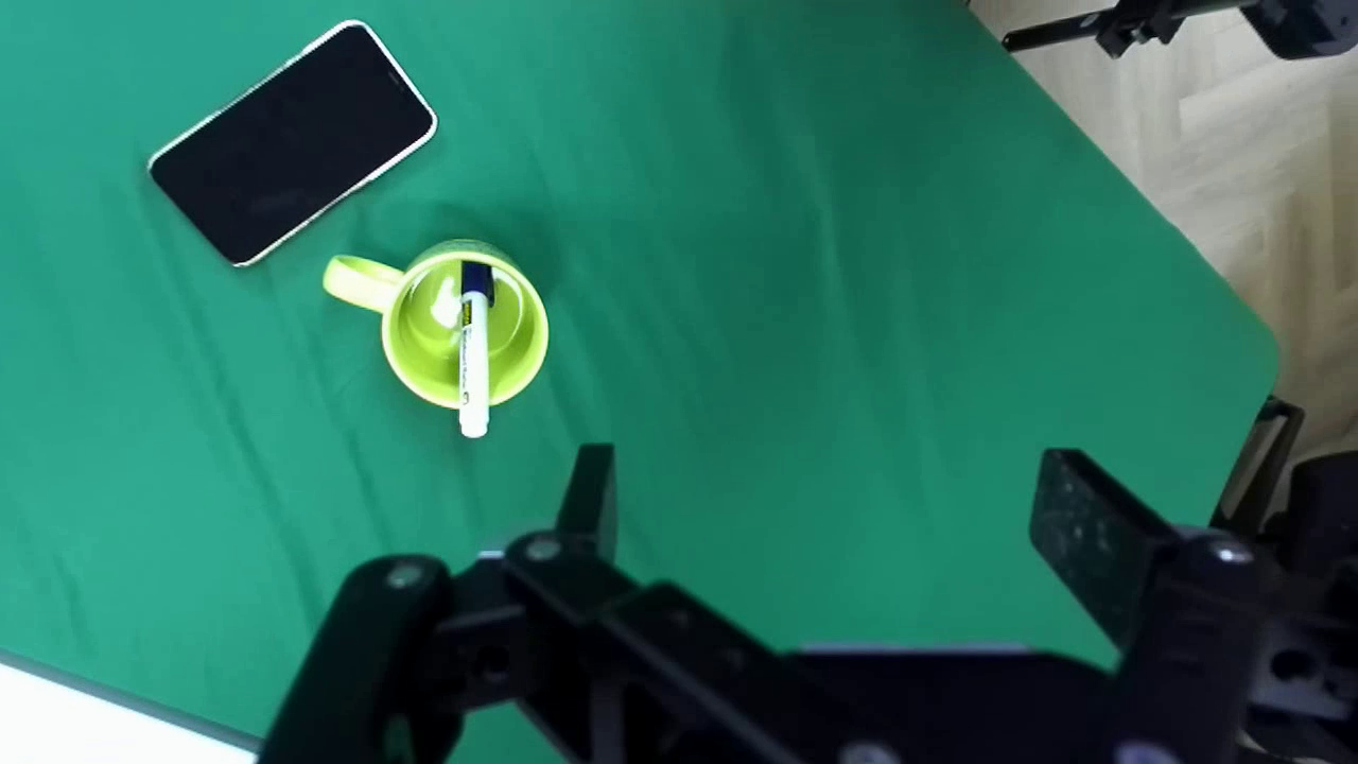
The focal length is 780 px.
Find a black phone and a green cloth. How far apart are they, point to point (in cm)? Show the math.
Black phone: pixel (332, 120), depth ~ 45.1 cm
Green cloth: pixel (878, 298), depth ~ 58.3 cm
Gap across the image ~ 36.1 cm
Depth gap = 58.3 - 45.1 = 13.2 cm
Total distance = sqrt(gap across the image**2 + depth gap**2) = sqrt(36.1**2 + 13.2**2) = 38.4 cm
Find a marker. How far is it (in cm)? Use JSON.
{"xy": [479, 282], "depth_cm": 46.1}
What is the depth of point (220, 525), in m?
0.496
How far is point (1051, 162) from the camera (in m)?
0.592
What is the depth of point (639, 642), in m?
0.088
